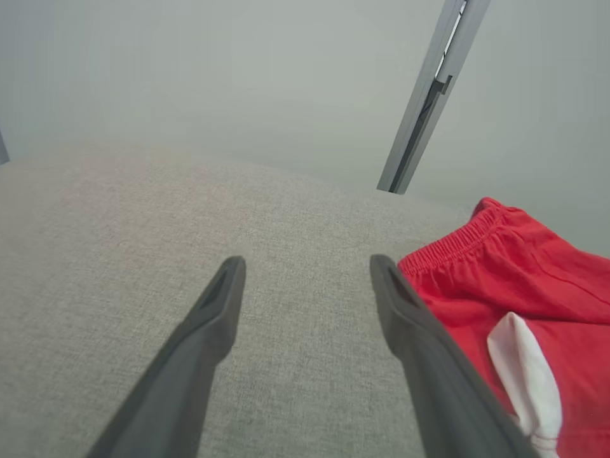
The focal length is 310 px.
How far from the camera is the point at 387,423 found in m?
0.16

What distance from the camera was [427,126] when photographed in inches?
26.07

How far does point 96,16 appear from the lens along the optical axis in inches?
24.18

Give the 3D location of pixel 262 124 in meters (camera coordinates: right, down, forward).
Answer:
(-0.093, -0.226, 0.689)

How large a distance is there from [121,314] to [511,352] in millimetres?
242

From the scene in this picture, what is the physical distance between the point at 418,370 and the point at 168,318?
16.7 cm

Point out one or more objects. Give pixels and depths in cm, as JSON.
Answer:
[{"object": "waistband", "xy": [459, 245], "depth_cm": 22.5}]

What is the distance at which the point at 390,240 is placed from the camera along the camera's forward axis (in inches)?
12.16

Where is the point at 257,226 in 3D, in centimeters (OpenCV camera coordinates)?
(-4.4, -0.2, 28.9)

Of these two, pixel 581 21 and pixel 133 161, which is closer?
pixel 133 161

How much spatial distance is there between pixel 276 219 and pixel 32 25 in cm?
74.6

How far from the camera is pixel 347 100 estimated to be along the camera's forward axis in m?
0.64

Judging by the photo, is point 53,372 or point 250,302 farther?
point 250,302

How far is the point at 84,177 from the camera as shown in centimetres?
31.7

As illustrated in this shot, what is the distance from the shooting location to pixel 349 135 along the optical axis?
2.225 ft

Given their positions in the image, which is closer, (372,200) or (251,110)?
(372,200)

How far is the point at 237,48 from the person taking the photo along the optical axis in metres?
0.61

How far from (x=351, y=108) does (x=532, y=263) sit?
51.0 centimetres
